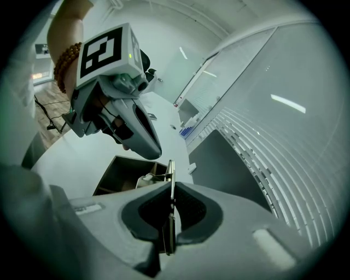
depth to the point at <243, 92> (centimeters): 35.9
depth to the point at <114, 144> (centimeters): 30.6
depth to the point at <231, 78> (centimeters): 49.4
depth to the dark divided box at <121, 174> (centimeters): 22.4
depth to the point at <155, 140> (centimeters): 13.6
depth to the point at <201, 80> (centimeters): 111.8
